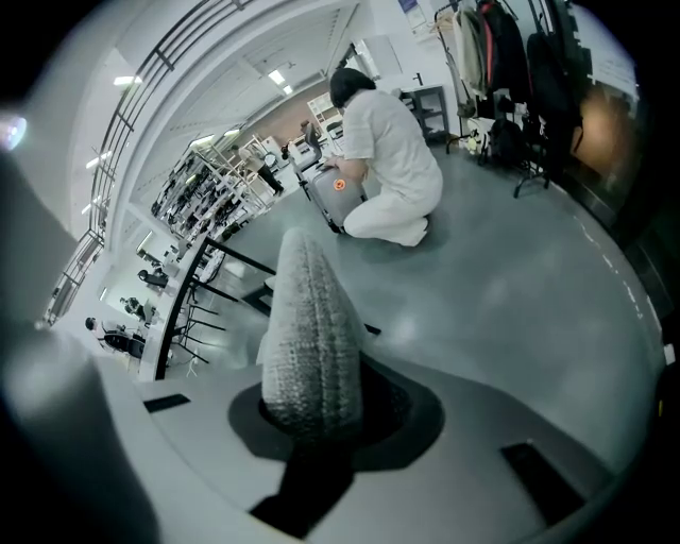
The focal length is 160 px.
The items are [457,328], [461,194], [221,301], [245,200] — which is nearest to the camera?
[457,328]

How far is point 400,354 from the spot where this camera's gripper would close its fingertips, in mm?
863

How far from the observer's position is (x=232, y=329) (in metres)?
1.39

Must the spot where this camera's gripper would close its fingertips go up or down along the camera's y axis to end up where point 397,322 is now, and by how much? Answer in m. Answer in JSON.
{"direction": "down", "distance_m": 0.246}

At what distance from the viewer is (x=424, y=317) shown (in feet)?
2.78

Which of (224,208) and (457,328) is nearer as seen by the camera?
(457,328)

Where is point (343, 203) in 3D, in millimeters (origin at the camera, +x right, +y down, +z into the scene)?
(15, -486, 1085)

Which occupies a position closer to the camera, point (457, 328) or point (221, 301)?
point (457, 328)

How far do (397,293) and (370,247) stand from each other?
459mm

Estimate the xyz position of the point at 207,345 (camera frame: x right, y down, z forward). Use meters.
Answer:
(-1.517, 0.839, 1.410)

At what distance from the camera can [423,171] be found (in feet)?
2.02

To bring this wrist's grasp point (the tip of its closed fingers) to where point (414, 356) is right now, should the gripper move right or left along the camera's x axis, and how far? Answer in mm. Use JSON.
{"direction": "right", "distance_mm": 400}

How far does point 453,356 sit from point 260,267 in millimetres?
1420

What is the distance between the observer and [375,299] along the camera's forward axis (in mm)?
1034

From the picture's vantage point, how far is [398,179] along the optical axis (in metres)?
0.65

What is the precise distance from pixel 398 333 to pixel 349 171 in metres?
0.89

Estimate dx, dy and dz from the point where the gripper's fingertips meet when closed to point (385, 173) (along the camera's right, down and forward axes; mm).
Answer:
(205, -501, 545)

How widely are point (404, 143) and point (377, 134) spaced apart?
0.12 metres

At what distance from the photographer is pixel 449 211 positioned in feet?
3.40

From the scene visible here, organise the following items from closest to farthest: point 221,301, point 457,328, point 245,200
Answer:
point 457,328
point 221,301
point 245,200

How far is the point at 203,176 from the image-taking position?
215.4 cm

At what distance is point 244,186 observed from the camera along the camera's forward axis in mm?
2627

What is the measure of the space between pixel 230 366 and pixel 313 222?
170.1 cm

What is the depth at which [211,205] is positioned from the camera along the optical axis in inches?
95.59

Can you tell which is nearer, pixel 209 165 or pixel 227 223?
pixel 209 165

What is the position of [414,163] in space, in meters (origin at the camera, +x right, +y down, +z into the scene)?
(0.323, -0.481, 0.593)

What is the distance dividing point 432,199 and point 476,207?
1.983 feet
